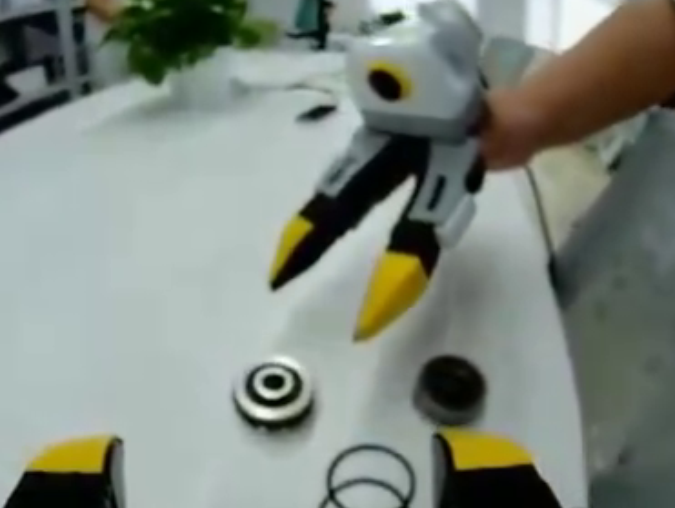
**Question:** Estimate the distance between the camera and point (233,177). In millimeters, please. Tell me briefly.
**Answer:** Point (233,177) sits about 440 mm away.

**Question:** Estimate the distance between the camera and point (594,208). In millimeters, please. Tell me briefly.
**Answer:** Point (594,208) sits about 300 mm away.

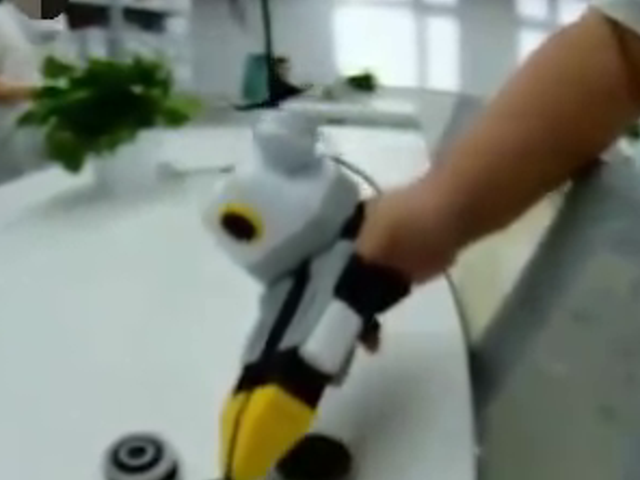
**Question:** Estimate the distance between the camera and point (457,465). In millimeters, please. Tell me briefly.
**Answer:** Point (457,465) sits about 249 mm away.

**Question:** Estimate the distance between the camera and point (85,465). In millimeters, please. Tell me briefly.
**Answer:** Point (85,465) sits about 224 mm away.

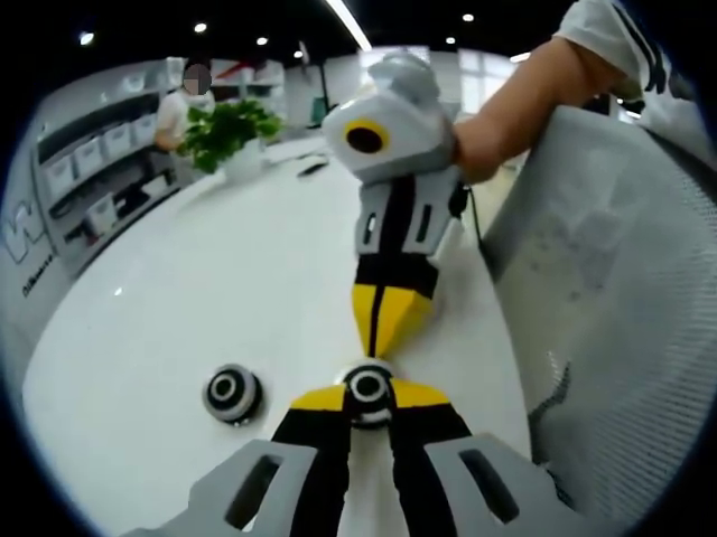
**Question:** Estimate the distance between the camera and point (306,93). In millimeters, please. Tell me briefly.
**Answer:** Point (306,93) sits about 3417 mm away.

**Question:** Estimate the distance between the camera and point (234,226). In millimeters, please. Tell me briefly.
**Answer:** Point (234,226) sits about 365 mm away.

